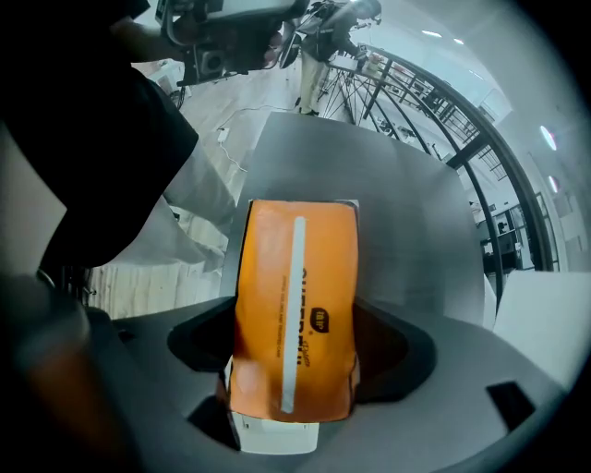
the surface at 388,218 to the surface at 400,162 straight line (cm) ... 23.4
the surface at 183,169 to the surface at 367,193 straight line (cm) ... 48.9
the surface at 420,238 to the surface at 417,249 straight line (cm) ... 3.4
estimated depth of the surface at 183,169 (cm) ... 30.8
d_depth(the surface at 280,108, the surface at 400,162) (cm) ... 139.7
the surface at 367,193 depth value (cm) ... 30.5
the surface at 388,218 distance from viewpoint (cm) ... 28.9
